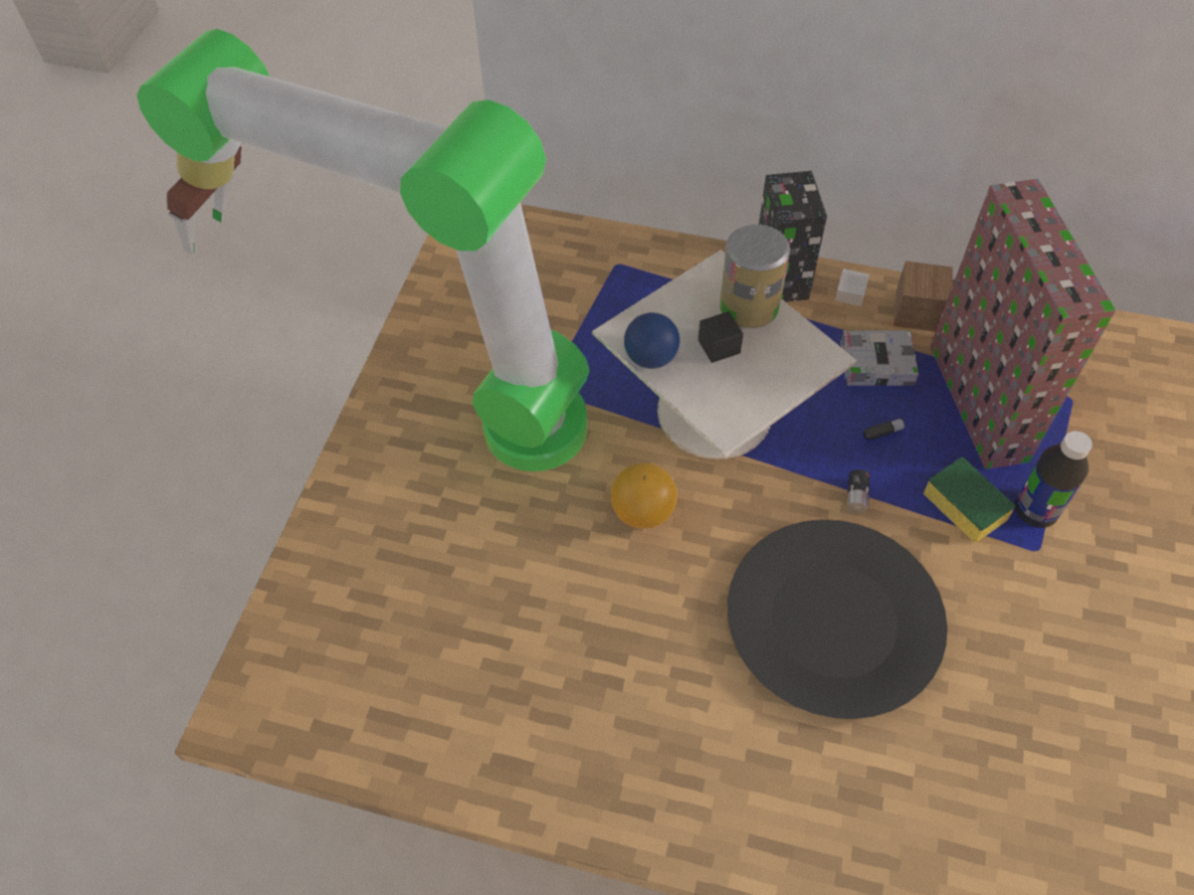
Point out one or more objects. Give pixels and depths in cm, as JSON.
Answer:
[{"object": "box", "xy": [1018, 322], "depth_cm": 124.1}, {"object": "ball", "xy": [652, 340], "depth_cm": 125.5}]

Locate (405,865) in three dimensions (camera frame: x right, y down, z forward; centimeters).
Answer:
(-31.2, 68.2, 177.7)

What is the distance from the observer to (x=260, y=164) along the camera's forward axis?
2729 mm

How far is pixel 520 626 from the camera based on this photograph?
1.276m

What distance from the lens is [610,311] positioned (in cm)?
154.4

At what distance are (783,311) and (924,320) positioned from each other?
0.867 ft

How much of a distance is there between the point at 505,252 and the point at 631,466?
32.4cm

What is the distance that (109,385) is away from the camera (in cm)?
234.3

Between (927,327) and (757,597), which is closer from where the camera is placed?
(757,597)

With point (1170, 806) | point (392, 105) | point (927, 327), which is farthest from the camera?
point (392, 105)

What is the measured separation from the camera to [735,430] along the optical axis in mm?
1255

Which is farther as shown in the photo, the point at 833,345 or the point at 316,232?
the point at 316,232

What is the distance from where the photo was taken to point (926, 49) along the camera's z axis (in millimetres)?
1520

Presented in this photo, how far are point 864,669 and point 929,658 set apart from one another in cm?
7.4

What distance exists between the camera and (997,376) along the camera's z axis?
131.2 centimetres

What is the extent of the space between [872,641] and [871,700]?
76 mm

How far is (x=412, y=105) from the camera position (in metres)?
2.846

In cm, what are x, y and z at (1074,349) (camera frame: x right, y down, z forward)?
(52.3, -10.8, 119.6)
